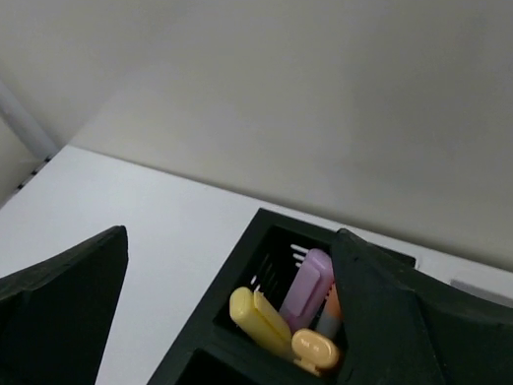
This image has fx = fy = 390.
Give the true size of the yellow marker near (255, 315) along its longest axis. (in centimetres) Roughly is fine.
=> Around 4 cm.
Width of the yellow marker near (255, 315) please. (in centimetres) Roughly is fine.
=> Around 2 cm.
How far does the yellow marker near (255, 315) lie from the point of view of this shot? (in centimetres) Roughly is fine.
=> Around 22 cm.
